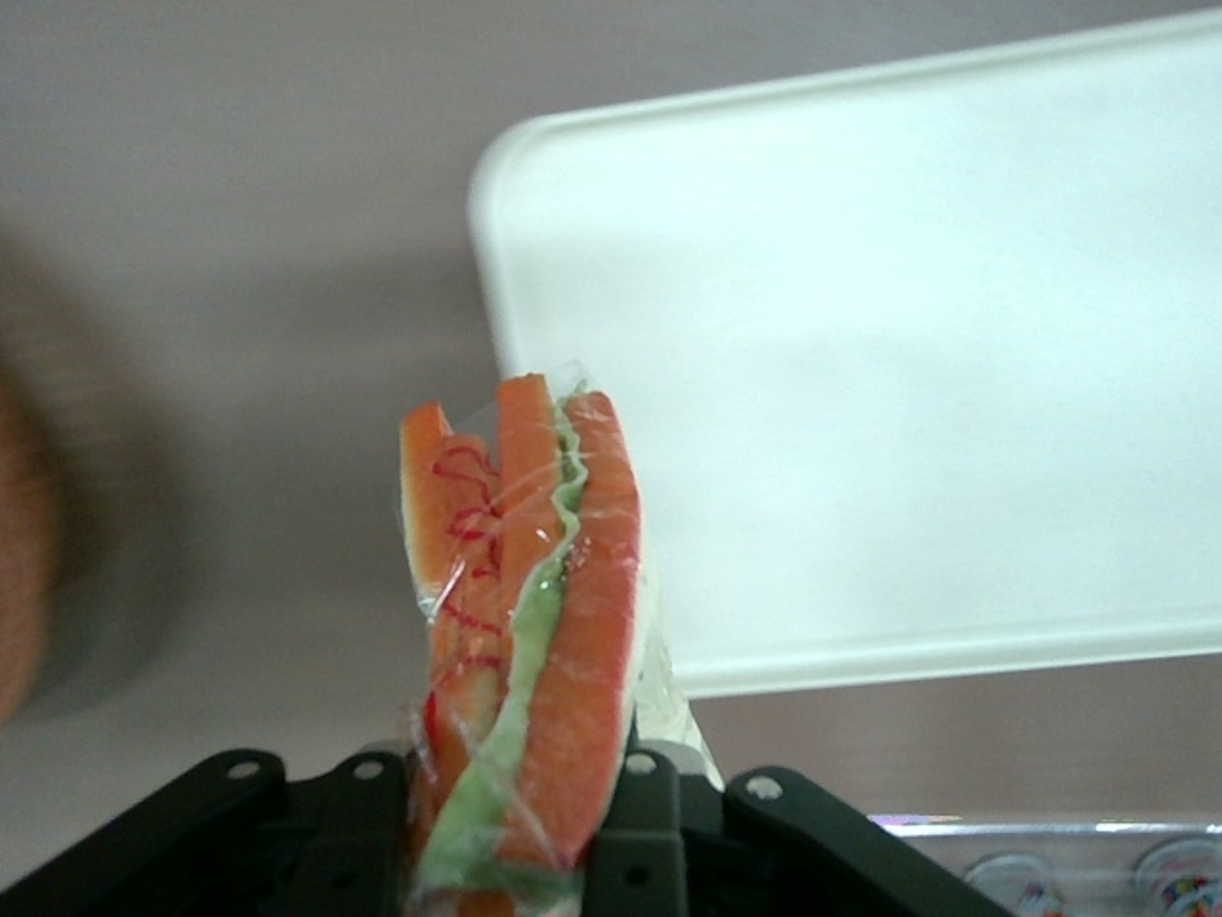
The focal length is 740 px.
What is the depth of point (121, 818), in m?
0.10
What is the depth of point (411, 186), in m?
0.29
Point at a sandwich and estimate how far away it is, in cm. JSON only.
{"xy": [526, 629], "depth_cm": 12.1}
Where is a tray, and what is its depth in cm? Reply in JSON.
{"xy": [915, 344], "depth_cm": 30.7}
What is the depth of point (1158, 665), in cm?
36.3
